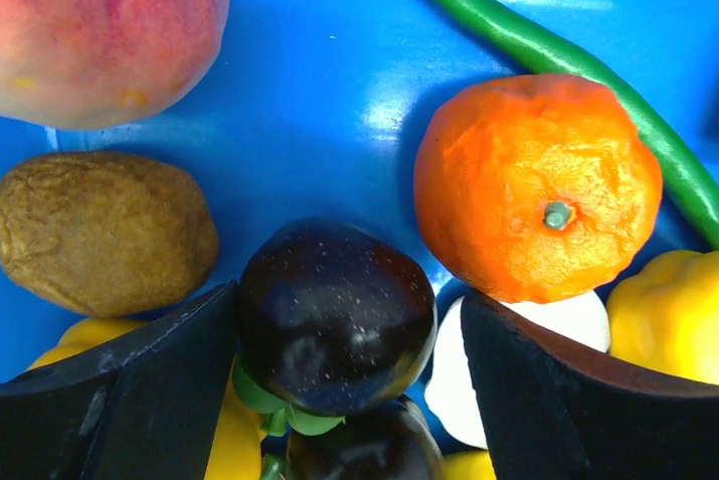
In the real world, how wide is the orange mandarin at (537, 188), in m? 0.065 meters.
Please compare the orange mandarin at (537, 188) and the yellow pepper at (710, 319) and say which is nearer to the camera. The orange mandarin.
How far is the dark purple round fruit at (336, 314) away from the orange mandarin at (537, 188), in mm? 61 millimeters.
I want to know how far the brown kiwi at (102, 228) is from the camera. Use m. 0.122 meters.
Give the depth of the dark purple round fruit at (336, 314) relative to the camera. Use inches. 4.5 inches.
